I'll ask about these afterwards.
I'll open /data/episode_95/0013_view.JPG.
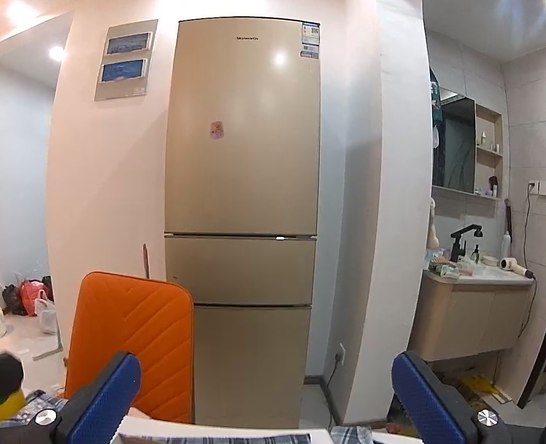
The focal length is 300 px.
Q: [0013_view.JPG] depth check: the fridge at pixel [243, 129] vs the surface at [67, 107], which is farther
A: From the camera's viewpoint, the farther of the fridge at pixel [243, 129] and the surface at [67, 107] is the surface at [67, 107].
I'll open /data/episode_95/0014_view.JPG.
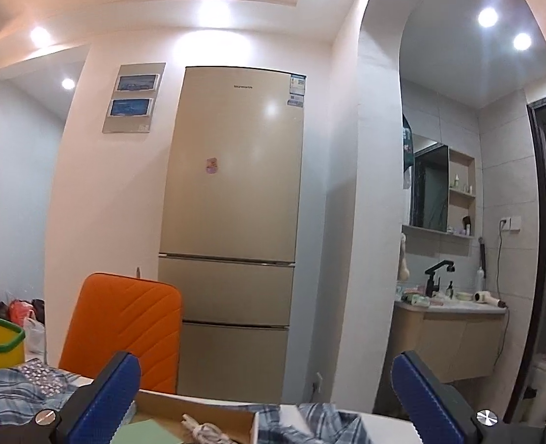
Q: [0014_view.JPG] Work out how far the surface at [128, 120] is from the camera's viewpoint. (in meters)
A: The surface at [128, 120] is at a depth of 1.595m.
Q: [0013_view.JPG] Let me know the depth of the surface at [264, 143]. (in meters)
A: The range from the camera to the surface at [264, 143] is 0.970m.
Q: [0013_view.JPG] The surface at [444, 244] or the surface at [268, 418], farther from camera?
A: Between the surface at [444, 244] and the surface at [268, 418], the one lying at greater depth is the surface at [444, 244].
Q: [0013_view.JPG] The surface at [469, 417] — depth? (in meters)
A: The distance between the camera and the surface at [469, 417] comes out to 0.056m.
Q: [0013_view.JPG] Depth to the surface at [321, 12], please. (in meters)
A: Along the camera's viewing axis, the surface at [321, 12] is 1.427m out.
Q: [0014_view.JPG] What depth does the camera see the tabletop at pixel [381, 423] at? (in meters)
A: The camera is separated from the tabletop at pixel [381, 423] by 0.408m.
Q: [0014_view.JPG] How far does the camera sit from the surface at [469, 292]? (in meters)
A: The estimated depth of the surface at [469, 292] from the camera is 1.715m.
